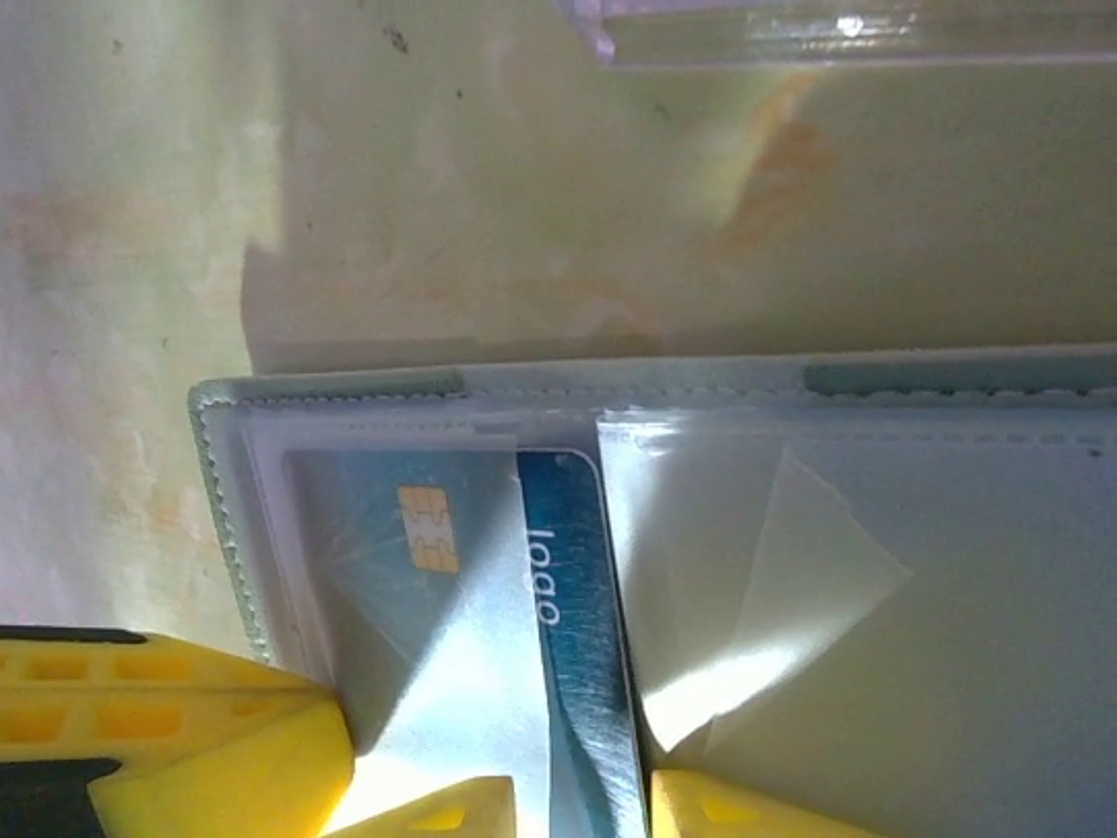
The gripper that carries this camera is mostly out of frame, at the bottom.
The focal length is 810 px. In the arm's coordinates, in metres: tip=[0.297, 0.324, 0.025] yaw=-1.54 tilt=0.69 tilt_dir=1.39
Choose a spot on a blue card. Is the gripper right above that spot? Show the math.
Blue card: pixel (568, 599)
Spot straight below the gripper: (607, 791)
Offset right in the picture ≈ -0.004 m
Offset up in the picture ≈ 0.024 m
Picture right, in the arm's axes = (cos(yaw), sin(yaw)) = (cos(-1.54), sin(-1.54)) = (0.031, -1.000)
Picture up, in the arm's axes = (-sin(yaw), cos(yaw)) = (1.000, 0.031)
Move = offset right * picture right + offset up * picture up = -0.004 * (0.031, -1.000) + 0.024 * (1.000, 0.031) = (0.024, 0.005) m
Goal = tip + move = (0.297, 0.324) + (0.024, 0.005) = (0.321, 0.329) m
Length of the move = sqrt(0.024^2 + 0.005^2) = 0.025 m
Lined up (within 0.02 m)? 0.025 >= 0.02, so no
